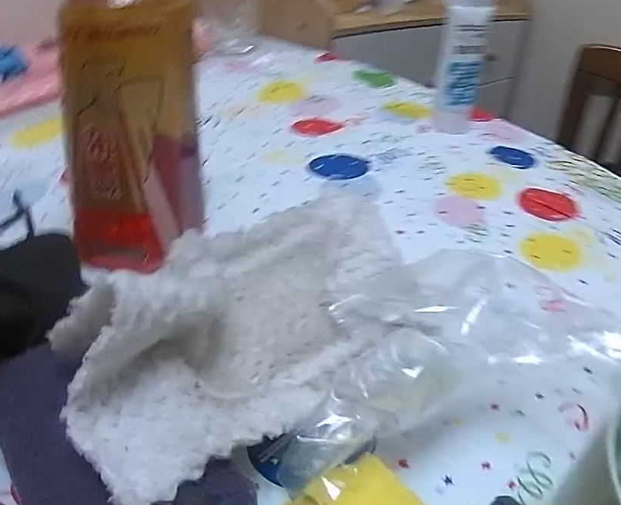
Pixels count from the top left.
- Is the distance from the camera to the point at <27, 493> smaller than the distance from the camera to the point at <308, 266>?
(A) No
(B) Yes
- (B)
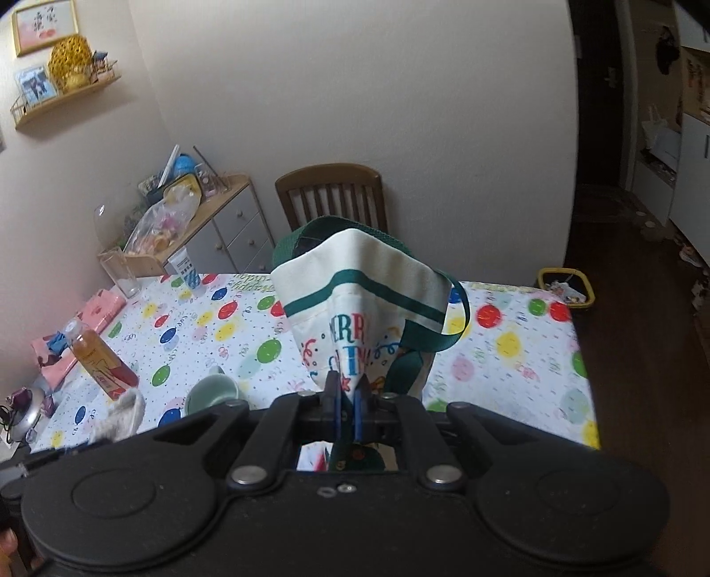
- Is the distance from the camera to the point at <101, 318> smaller than the distance from the camera to the point at <511, 135>?
(A) No
(B) Yes
- (B)
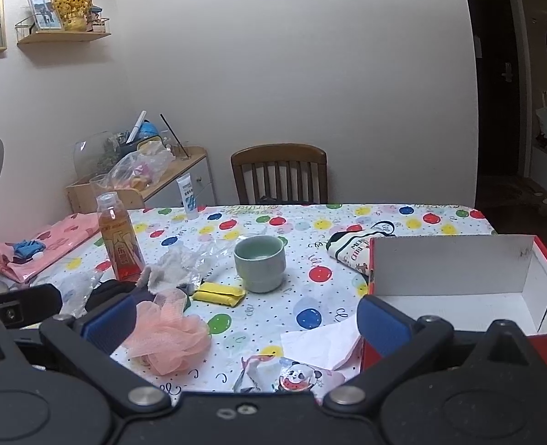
- Is the distance from the camera to the point at <441, 259> smaller than the distance from the camera to the point at <494, 216>?
(A) No
(B) Yes
- (B)
